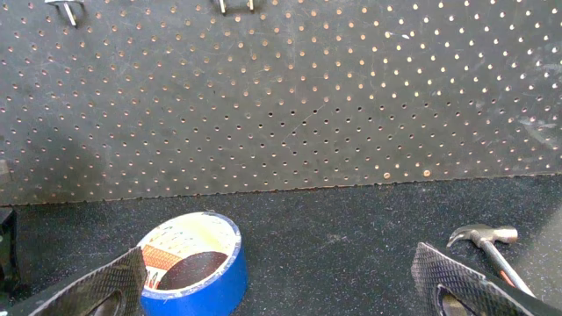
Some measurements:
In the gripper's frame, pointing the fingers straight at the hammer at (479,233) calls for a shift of 7.3 in right and 4.5 in down.
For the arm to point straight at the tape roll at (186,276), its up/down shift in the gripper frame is 5.8 in down.
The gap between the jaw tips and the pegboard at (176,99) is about 10.8 in.
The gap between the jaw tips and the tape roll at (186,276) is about 7.9 in.
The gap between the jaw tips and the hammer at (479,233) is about 10.1 in.
